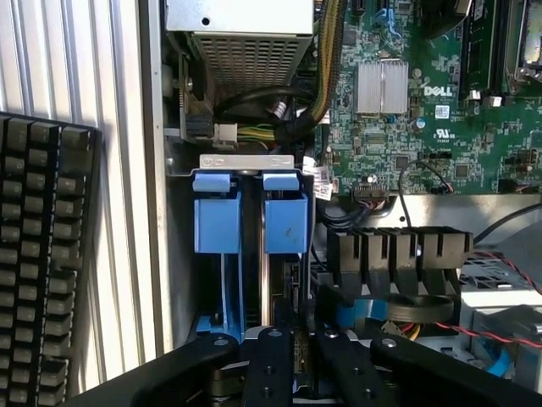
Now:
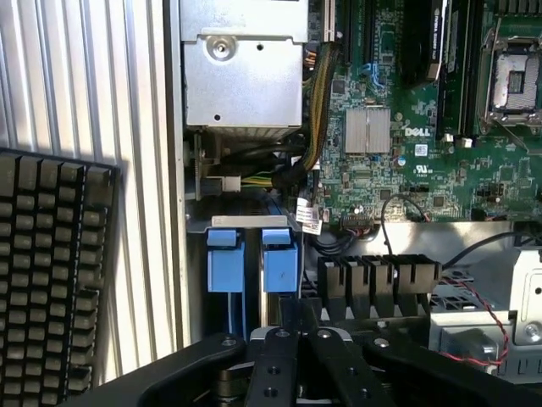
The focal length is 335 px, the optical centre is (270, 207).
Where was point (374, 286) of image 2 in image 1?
[395, 259]
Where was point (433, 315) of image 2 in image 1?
[463, 294]
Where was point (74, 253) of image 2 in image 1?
[47, 228]
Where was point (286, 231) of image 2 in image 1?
[293, 175]
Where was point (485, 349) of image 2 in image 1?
[538, 328]
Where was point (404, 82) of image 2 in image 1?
[425, 27]
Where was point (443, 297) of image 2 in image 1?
[472, 276]
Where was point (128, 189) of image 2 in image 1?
[111, 157]
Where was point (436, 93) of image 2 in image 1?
[459, 47]
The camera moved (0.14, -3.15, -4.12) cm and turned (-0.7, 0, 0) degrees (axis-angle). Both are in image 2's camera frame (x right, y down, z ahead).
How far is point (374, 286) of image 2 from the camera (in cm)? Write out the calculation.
In image 1: (395, 259)
Lens distortion: small
Without the rotation = (395, 259) rotated by (0.7, 0, 0) degrees = (395, 255)
Disparity in y = 255 - 286 = -31 px
Pixels from centre = 255 - 207 = 48 px
Depth = (focal length × move down - pixels from centre × move ahead) / disparity = (335 × (-3.15) - 48 × (-4.12)) / (-31) = (-1055.25 - (-197.76)) / (-31) = -857.49 / (-31) = 27.7 cm
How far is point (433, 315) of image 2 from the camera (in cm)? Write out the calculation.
In image 1: (463, 294)
Lens distortion: small
Without the rotation = (463, 294) rotated by (0.7, 0, 0) degrees = (462, 290)
Disparity in x = 462 - 433 = 29 px
Pixels from centre = 462 - 270 = 192 px
Depth = (focal length × move right - pixels from centre × move ahead) / disparity = (335 × 0.14 - 192 × (-4.12)) / 29 = (46.9 - (-791.04)) / 29 = 837.94 / 29 = 28.9 cm
